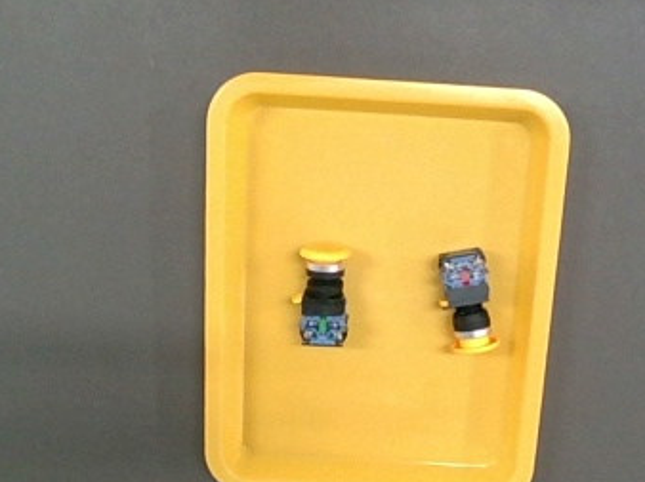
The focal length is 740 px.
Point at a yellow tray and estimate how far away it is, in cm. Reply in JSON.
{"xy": [378, 402], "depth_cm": 61.3}
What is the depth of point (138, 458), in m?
0.628
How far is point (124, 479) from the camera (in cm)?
63.3
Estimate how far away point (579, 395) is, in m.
0.610
